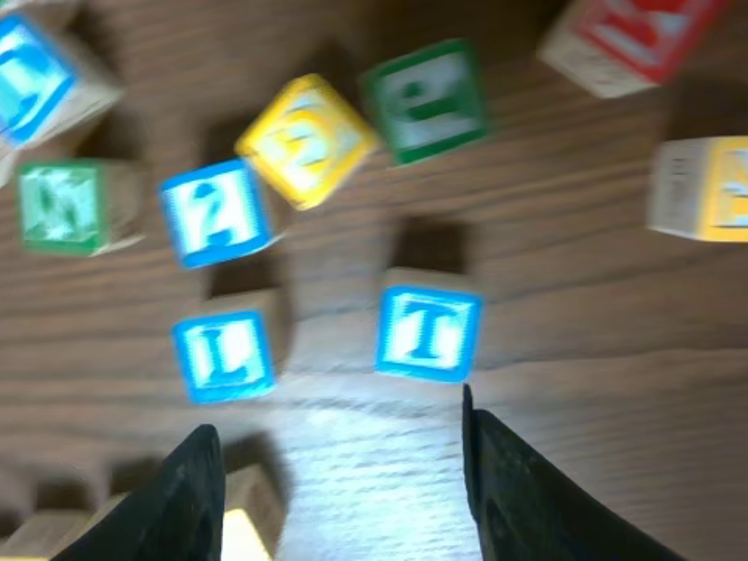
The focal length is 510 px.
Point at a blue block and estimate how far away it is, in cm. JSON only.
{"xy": [223, 349], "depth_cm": 17.3}
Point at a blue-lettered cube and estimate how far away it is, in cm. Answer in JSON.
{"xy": [432, 306], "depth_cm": 16.1}
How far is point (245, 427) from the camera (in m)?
0.212
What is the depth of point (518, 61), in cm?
17.2
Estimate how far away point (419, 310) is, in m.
0.162
